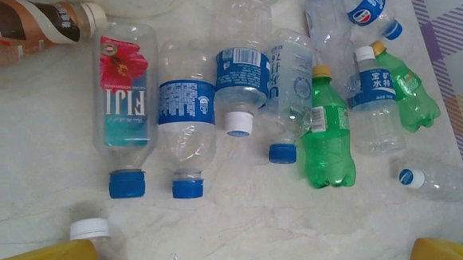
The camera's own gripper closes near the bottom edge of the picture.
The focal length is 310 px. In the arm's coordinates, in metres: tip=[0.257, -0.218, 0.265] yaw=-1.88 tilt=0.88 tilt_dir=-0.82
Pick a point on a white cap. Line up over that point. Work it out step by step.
White cap: at (91, 228)
Going straight down, the gripper lands at: (121, 238)
Offset right in the image ~ -0.029 m
Offset up in the image ~ 0.010 m
Image right, in the arm's axes = (cos(yaw), sin(yaw)) = (cos(-1.88), sin(-1.88)) = (-0.304, -0.953)
Image up, in the arm's axes = (-sin(yaw), cos(yaw)) = (0.953, -0.304)
Move = offset right * image right + offset up * image up = -0.029 * (-0.304, -0.953) + 0.010 * (0.953, -0.304) = (0.018, 0.025) m
Goal = tip + move = (0.257, -0.218) + (0.018, 0.025) = (0.275, -0.193) m
Length of the move = sqrt(0.018**2 + 0.025**2) = 0.031 m
Lined up before the move (within 0.02 m)? 0.031 >= 0.02, so no
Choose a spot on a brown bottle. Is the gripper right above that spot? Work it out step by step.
Brown bottle: at (33, 27)
Going straight down, the gripper lands at: (121, 238)
Offset right in the image ~ -0.094 m
Offset up in the image ~ 0.169 m
Image right, in the arm's axes = (cos(yaw), sin(yaw)) = (cos(-1.88), sin(-1.88)) = (-0.304, -0.953)
Image up, in the arm's axes = (-sin(yaw), cos(yaw)) = (0.953, -0.304)
Move = offset right * image right + offset up * image up = -0.094 * (-0.304, -0.953) + 0.169 * (0.953, -0.304) = (0.190, 0.038) m
Goal = tip + move = (0.257, -0.218) + (0.190, 0.038) = (0.447, -0.180) m
Length of the move = sqrt(0.190**2 + 0.038**2) = 0.194 m
Lined up (within 0.02 m)? 0.194 >= 0.02, so no
